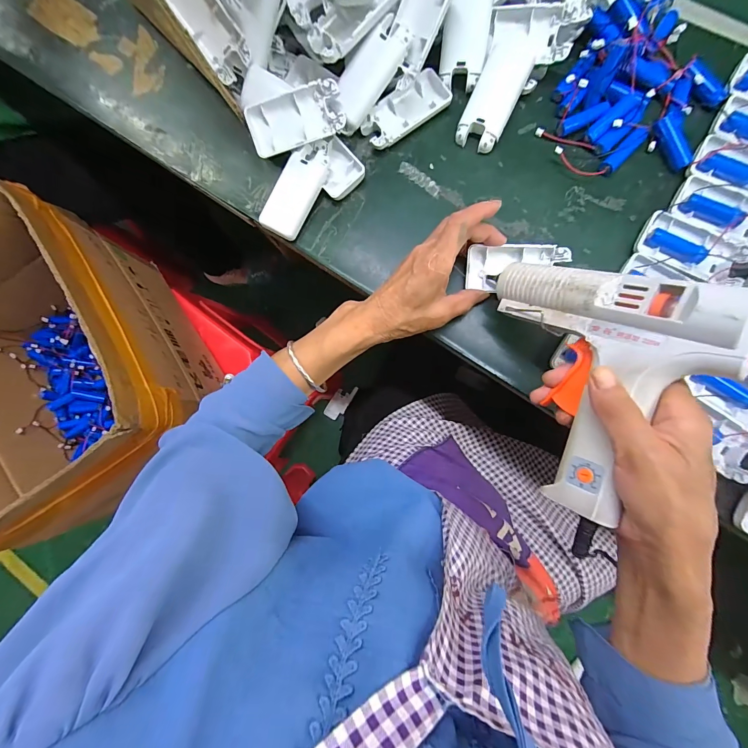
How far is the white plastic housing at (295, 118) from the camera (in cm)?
33.4
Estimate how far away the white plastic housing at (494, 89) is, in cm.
34.0
